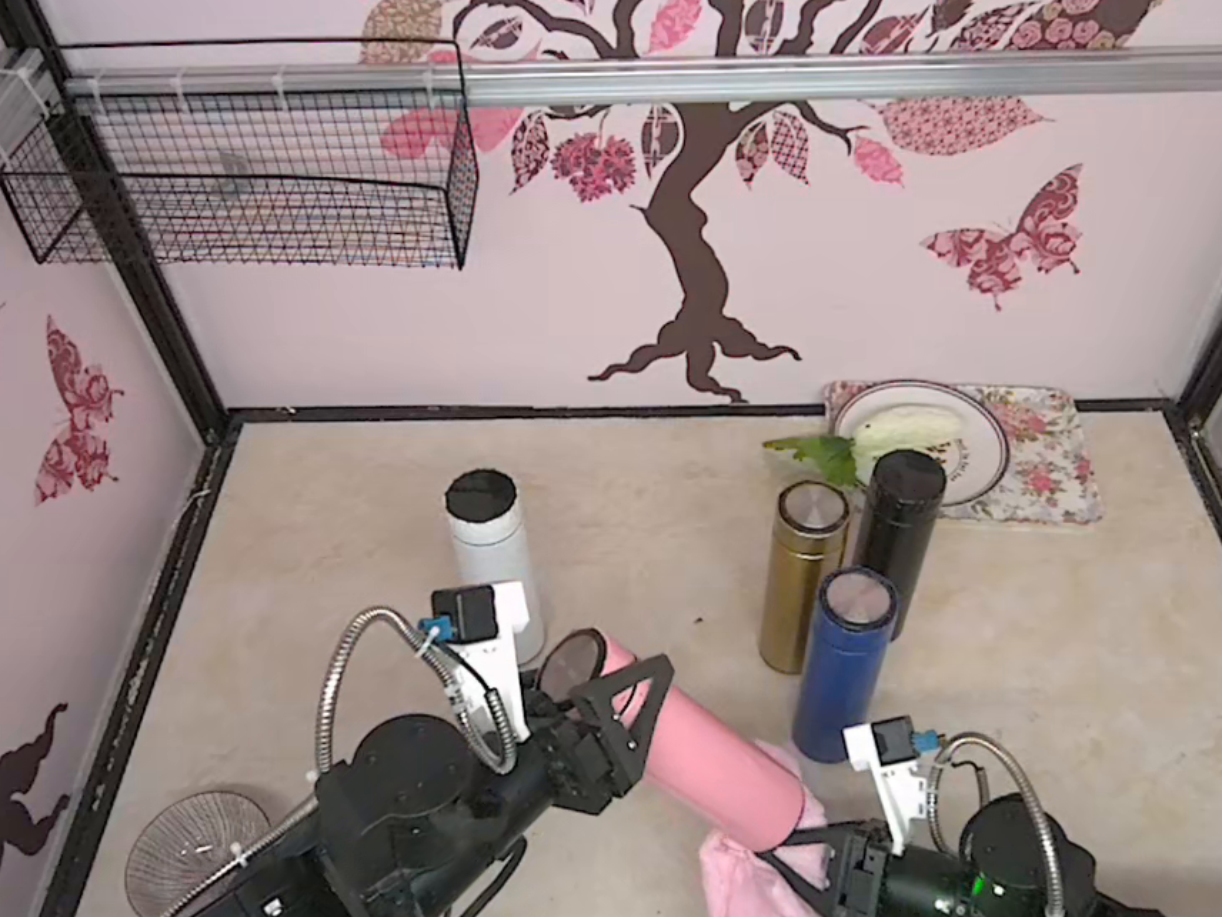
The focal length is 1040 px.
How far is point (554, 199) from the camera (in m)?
1.067
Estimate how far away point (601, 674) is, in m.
0.620
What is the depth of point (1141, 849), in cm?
91.1
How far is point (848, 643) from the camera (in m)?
0.811
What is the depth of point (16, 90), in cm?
85.1
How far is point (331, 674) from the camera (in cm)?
47.9
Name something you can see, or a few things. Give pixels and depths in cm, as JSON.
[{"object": "gold thermos", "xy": [813, 522], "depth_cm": 85.3}, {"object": "toy napa cabbage", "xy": [881, 430], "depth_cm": 115.5}, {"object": "horizontal aluminium back bar", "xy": [80, 72], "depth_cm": 93.2}, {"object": "floral rectangular tray", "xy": [1051, 477], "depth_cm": 117.5}, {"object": "black wire basket", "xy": [90, 179], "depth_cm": 98.0}, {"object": "white round plate", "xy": [934, 417], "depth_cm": 116.8}]
